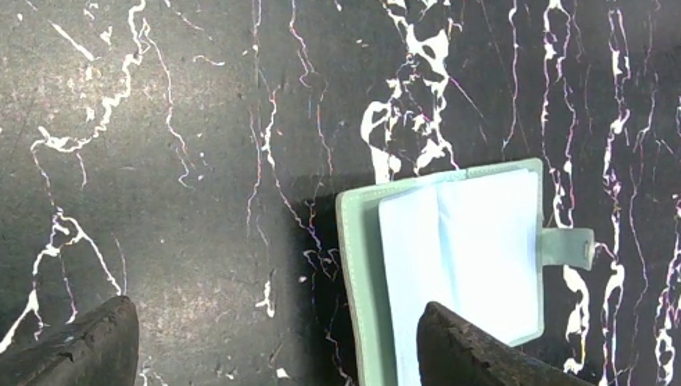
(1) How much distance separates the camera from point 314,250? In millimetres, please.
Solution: about 270 mm
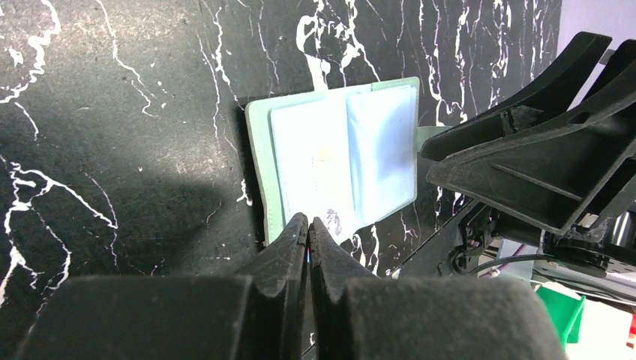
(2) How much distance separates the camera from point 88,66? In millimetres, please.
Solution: about 121 mm
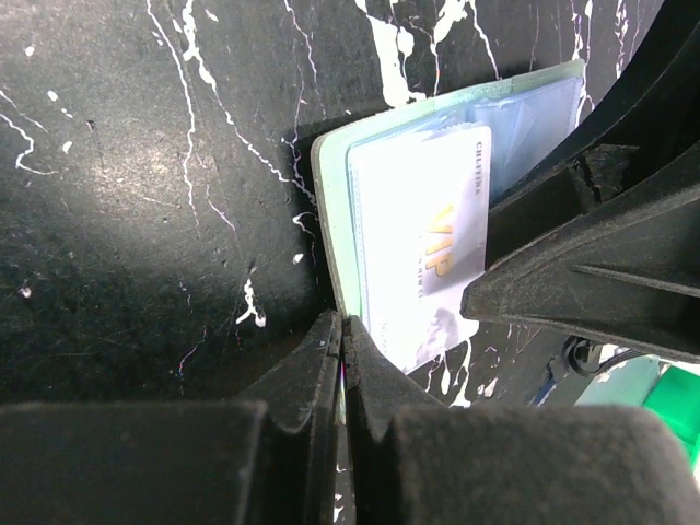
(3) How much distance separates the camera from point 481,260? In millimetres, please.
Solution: about 183 mm
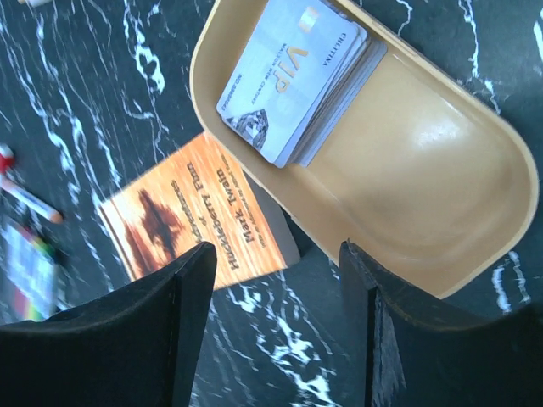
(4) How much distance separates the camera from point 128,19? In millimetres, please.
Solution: about 302 mm
